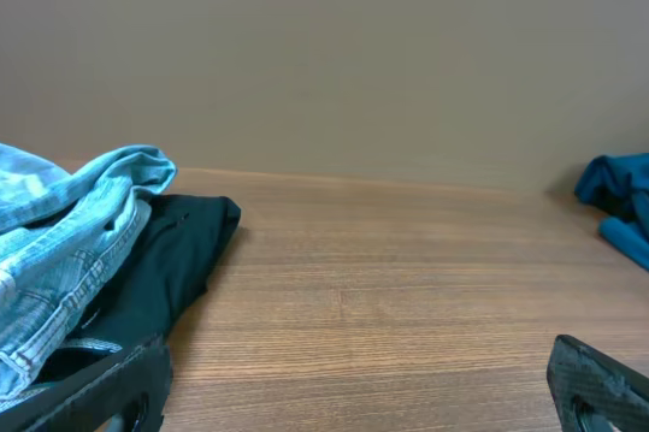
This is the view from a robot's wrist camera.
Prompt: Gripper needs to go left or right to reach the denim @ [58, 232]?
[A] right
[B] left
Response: [B] left

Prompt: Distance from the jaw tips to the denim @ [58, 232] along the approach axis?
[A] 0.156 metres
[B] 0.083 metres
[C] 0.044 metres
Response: [A] 0.156 metres

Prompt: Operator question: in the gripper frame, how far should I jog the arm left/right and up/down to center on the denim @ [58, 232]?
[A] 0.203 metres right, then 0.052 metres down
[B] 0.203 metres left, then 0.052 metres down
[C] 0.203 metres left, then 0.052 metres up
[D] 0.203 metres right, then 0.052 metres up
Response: [B] 0.203 metres left, then 0.052 metres down

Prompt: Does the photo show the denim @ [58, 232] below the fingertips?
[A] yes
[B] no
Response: [B] no

